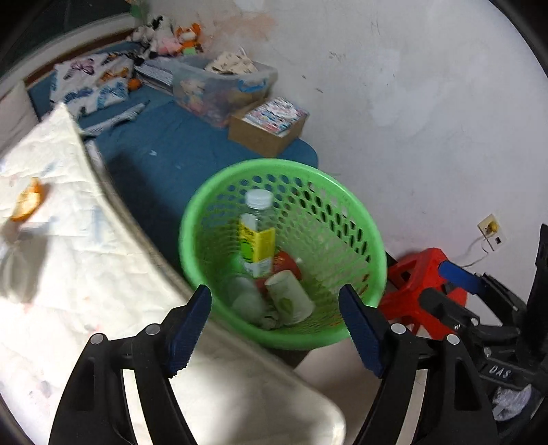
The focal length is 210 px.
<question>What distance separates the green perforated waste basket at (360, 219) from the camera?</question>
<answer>approx. 30.8 cm</answer>
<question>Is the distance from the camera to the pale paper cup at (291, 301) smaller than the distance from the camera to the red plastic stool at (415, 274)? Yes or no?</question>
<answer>yes</answer>
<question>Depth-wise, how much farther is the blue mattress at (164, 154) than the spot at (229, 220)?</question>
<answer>approx. 28.0 cm</answer>
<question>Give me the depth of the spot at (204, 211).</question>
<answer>approx. 25.3 cm</answer>
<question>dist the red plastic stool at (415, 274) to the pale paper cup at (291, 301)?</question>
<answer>approx. 49.9 cm</answer>
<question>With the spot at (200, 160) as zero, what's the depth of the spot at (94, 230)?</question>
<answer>approx. -49.4 cm</answer>
